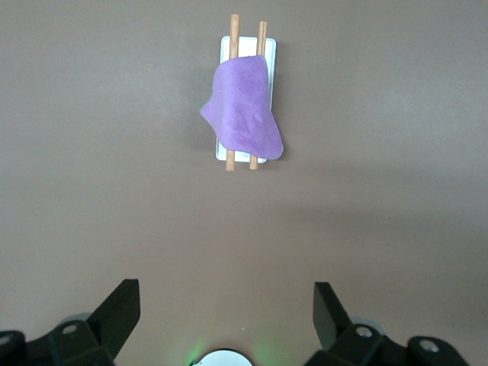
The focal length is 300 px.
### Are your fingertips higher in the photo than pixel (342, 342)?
Yes.

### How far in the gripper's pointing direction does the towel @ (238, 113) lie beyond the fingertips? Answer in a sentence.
The towel lies ahead of the gripper tips, along the gripper axis, by 0.322 metres.

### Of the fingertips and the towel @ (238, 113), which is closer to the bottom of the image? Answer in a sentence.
The fingertips are nearer the bottom of the image than the towel @ (238, 113).

